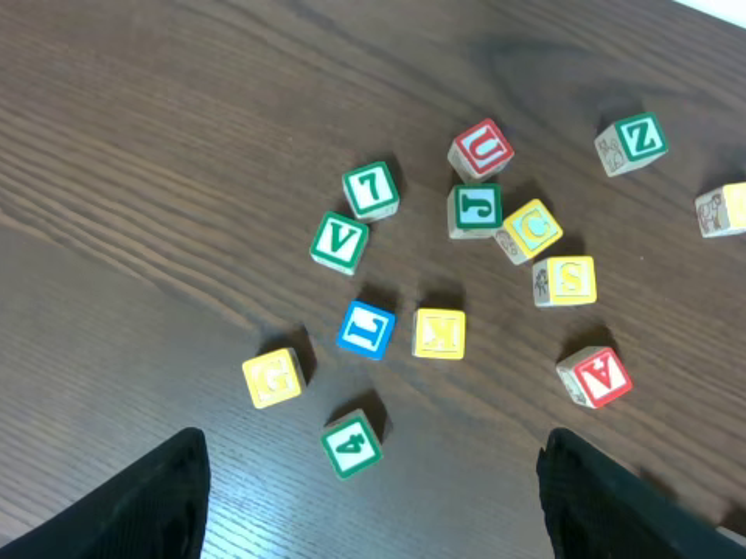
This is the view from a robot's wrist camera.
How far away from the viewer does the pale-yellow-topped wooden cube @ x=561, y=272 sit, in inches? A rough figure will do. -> 13 inches or so.
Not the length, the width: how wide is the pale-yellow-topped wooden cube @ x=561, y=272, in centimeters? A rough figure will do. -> I'd put it at 4 centimeters.
